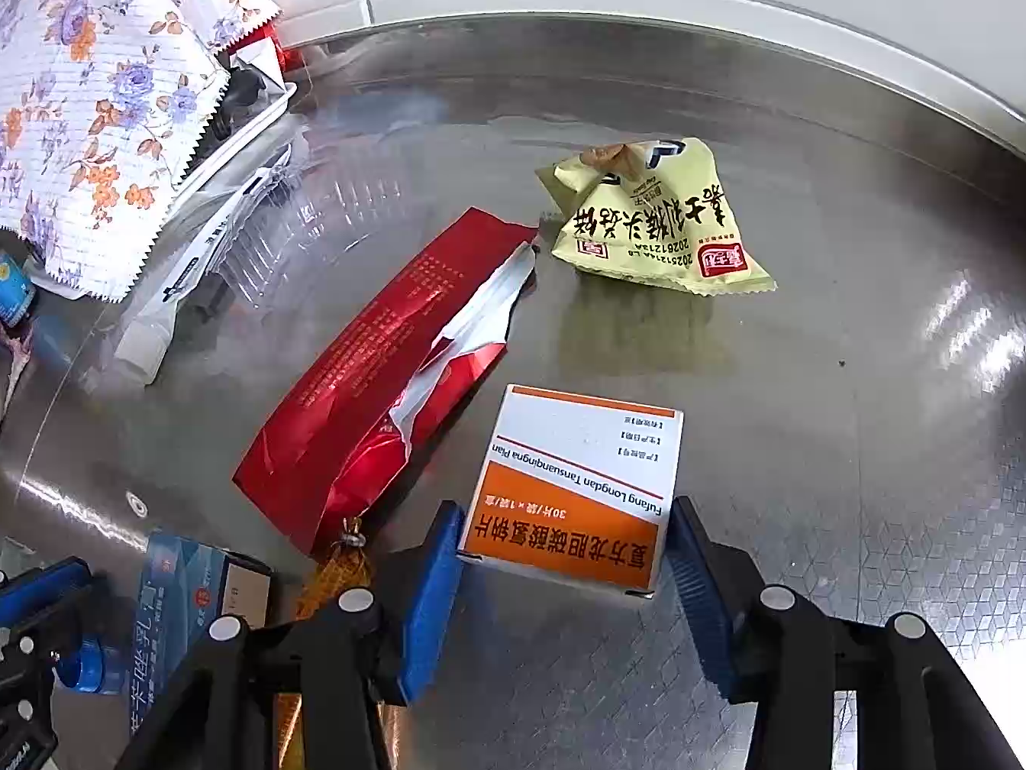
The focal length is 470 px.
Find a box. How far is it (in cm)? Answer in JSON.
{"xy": [572, 499], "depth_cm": 11.1}
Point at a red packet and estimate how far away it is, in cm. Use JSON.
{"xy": [382, 386], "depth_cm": 13.5}
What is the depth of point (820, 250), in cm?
18.8
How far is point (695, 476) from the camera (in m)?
0.13
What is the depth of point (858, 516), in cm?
12.4
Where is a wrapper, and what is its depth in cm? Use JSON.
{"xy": [649, 213], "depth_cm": 15.9}
